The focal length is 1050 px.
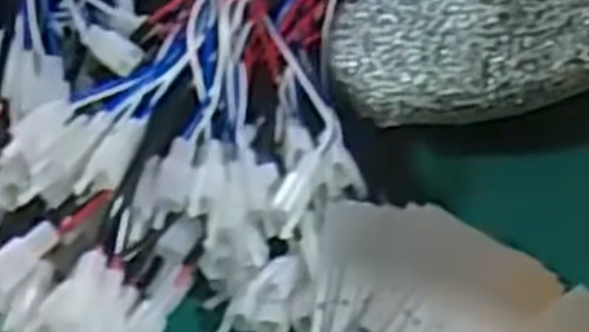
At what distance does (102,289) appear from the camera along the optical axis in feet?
1.233

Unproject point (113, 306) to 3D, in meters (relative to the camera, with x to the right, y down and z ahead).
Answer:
(-0.064, 0.050, 0.379)

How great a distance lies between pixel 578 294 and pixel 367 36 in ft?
0.504

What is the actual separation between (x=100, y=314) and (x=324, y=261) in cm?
8.4

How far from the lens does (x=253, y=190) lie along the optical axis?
40.8 centimetres

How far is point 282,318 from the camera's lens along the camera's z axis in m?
0.402

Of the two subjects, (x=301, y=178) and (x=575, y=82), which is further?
(x=575, y=82)

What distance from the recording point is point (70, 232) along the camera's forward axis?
1.333ft

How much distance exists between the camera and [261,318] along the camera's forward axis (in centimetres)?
40.4

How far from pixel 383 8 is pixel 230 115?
10.5cm

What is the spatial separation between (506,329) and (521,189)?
0.302ft

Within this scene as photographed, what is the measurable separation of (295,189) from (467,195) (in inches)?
3.34

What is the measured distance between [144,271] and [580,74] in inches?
8.02

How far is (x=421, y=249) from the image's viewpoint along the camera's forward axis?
1.301 feet

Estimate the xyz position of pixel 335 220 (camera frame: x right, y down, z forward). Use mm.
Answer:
(16, 21, 408)

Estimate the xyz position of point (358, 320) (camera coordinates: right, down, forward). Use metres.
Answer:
(0.023, 0.056, 0.377)

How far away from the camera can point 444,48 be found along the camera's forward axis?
0.459m

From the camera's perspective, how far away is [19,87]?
17.27 inches

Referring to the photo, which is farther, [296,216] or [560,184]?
[560,184]

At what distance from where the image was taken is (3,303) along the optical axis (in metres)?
0.396
